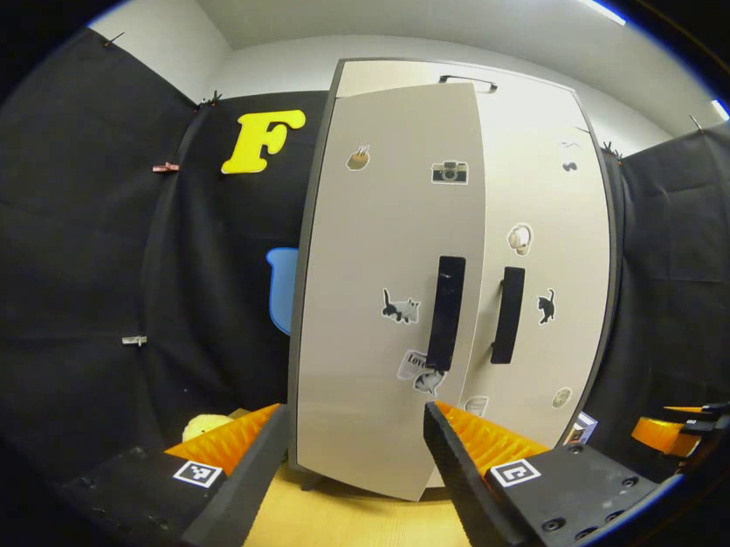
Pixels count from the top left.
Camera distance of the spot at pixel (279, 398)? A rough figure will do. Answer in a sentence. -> The distance from the camera to the spot at pixel (279, 398) is 81 cm.
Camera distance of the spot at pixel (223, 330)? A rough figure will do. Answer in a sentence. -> The distance from the camera to the spot at pixel (223, 330) is 82 cm.
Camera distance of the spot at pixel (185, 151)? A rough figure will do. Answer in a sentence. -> The distance from the camera to the spot at pixel (185, 151) is 86 cm.
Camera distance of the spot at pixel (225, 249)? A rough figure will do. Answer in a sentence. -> The distance from the camera to the spot at pixel (225, 249) is 84 cm.
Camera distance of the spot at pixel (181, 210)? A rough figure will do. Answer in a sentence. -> The distance from the camera to the spot at pixel (181, 210) is 84 cm.
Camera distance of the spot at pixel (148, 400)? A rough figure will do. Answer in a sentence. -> The distance from the camera to the spot at pixel (148, 400) is 71 cm.
